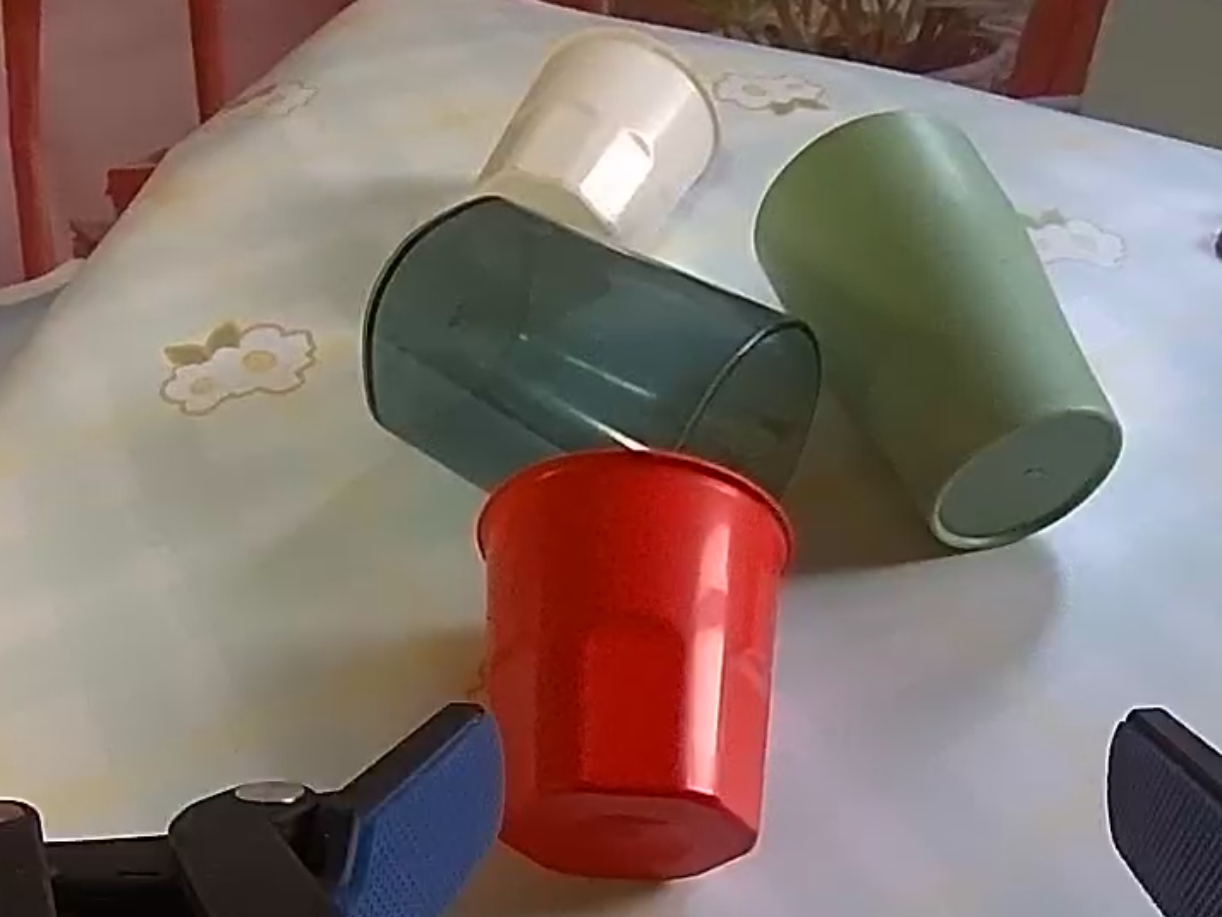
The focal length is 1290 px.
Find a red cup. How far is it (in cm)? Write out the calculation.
Pixel: (637, 570)
Edge pixels: (635, 450), (635, 878)
Apparent span = 878 - 450 = 428 px
Physical span ≈ 8.0 cm
Distance = focal length × physical span / apparent span = 1290 × 8.0 / 428 = 24.1 cm
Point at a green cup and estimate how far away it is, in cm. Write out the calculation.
Pixel: (895, 246)
Edge pixels: (828, 133), (1050, 522)
Apparent span = √((1050 - 828)² + (522 - 133)²) = 448 px
Physical span ≈ 11.6 cm
Distance = focal length × physical span / apparent span = 1290 × 11.6 / 448 = 33.4 cm
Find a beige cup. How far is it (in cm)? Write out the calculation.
Pixel: (610, 136)
Edge pixels: (526, 95), (691, 187)
Apparent span = √((691 - 526)² + (187 - 95)²) = 189 px
Physical span ≈ 5.5 cm
Distance = focal length × physical span / apparent span = 1290 × 5.5 / 189 = 37.5 cm
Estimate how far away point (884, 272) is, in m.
0.314
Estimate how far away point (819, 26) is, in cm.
98.7
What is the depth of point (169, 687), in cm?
25.1
